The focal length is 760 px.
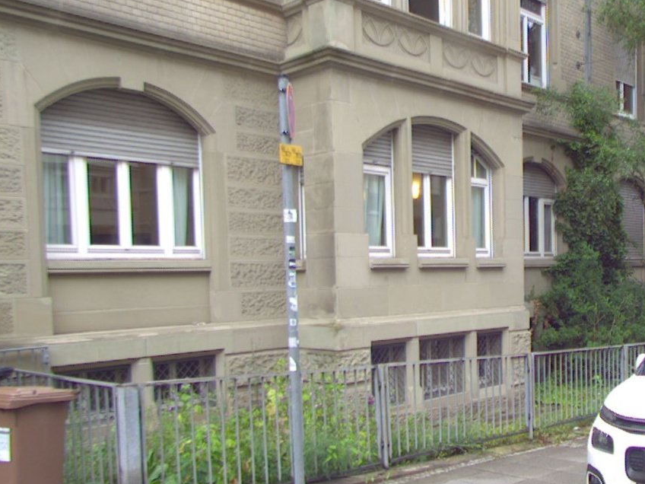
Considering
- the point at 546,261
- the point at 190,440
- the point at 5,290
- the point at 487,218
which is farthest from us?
the point at 546,261

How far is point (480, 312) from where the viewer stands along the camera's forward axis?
11478 mm

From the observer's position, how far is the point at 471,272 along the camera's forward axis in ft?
37.7

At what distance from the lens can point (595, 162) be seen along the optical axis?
1596 centimetres

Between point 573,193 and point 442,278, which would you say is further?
point 573,193

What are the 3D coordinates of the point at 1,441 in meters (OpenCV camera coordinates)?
(-2.07, 1.26, 5.16)

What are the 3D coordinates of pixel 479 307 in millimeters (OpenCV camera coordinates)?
(2468, 982, 11596)

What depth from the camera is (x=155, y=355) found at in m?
9.10

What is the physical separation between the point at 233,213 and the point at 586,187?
22.9ft

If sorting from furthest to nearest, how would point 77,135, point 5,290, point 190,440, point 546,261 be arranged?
point 546,261 > point 77,135 > point 5,290 > point 190,440

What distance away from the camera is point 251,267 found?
33.2 feet

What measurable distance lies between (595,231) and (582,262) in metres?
0.90

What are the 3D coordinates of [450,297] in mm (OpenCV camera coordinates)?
(1931, 790, 11140)

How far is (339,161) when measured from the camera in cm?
986

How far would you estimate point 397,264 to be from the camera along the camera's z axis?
1035 cm

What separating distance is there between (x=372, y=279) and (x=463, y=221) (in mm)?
2221

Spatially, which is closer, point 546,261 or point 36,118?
point 36,118

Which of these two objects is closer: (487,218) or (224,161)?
(224,161)

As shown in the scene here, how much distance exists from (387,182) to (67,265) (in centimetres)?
438

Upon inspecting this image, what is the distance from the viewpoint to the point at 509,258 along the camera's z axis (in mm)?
12148

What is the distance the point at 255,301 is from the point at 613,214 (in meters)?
9.66

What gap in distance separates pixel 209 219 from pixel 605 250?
9.37 metres

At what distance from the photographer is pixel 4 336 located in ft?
26.5
